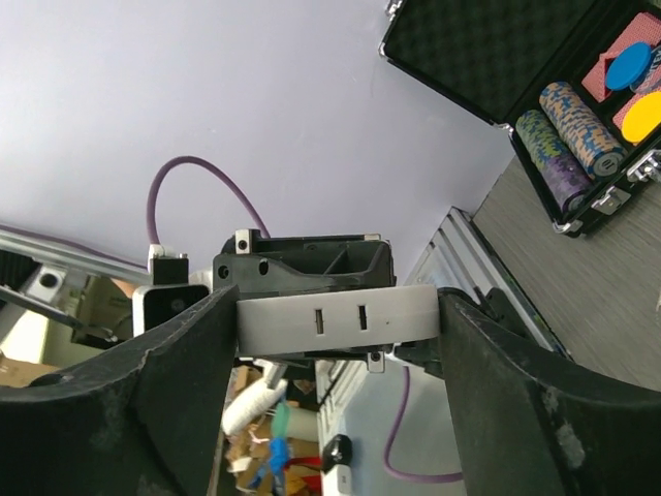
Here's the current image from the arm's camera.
the spot at (73, 460) camera distance (cm)	6.4
distance from camera to the spot at (480, 191) (cm)	74.0
the spot at (410, 73) observed depth (cm)	60.3
estimated depth of the spot at (209, 133) (cm)	66.0
camera range to the spot at (171, 71) (cm)	61.1
lens-to-spot at (324, 151) distance (cm)	68.6
